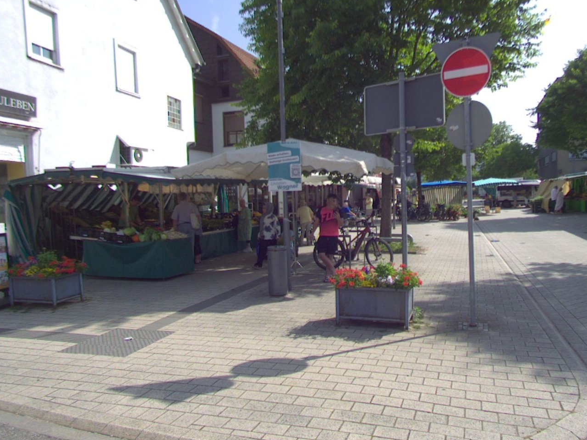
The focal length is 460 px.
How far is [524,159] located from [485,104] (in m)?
66.2

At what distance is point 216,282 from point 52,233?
5.99 meters

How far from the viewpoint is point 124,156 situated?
1591cm

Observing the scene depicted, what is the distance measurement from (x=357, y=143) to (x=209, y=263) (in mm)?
5120

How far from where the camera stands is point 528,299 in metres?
6.67

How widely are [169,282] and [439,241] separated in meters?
10.1

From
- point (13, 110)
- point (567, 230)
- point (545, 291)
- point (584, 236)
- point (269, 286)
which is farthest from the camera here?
point (567, 230)

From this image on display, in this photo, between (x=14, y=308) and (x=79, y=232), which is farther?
(x=79, y=232)

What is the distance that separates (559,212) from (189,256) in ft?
87.0

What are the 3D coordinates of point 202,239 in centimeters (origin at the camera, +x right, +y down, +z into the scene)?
(-241, 51, 1246)

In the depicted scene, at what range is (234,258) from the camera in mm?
13119

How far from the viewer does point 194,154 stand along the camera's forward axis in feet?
73.3

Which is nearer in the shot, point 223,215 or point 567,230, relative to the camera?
point 223,215

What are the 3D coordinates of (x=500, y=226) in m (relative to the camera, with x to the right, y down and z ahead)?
(10.34, 0.33, 21.97)

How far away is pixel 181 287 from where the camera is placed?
874cm

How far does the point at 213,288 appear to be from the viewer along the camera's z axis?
28.1ft

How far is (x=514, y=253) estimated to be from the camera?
12.1 meters

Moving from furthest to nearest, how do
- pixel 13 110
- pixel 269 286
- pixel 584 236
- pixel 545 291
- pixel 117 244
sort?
pixel 584 236 > pixel 13 110 > pixel 117 244 > pixel 269 286 > pixel 545 291

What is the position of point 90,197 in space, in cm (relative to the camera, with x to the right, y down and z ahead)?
(-552, -61, 1311)

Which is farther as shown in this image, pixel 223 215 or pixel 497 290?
pixel 223 215

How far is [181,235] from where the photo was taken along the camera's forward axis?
33.0ft

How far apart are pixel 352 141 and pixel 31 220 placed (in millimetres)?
8219

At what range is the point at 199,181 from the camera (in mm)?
9865
